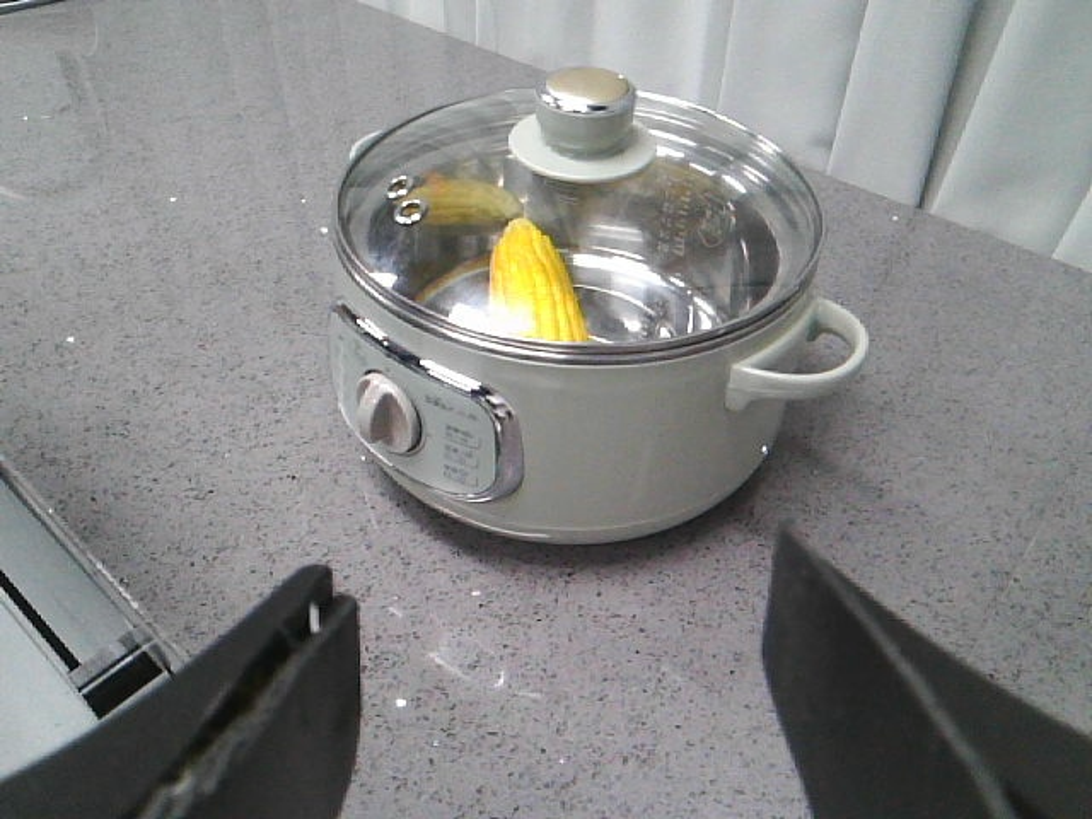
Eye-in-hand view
The pot: how wide? Tell me briefly.
Just about 249 millimeters.
closer to camera: the corn near x=533, y=297 or the pot? Tell me briefly.
Should be the pot.
how far away is the corn near x=533, y=297 from the pot near x=604, y=434
Tell me briefly.
It comes to 111 millimeters.
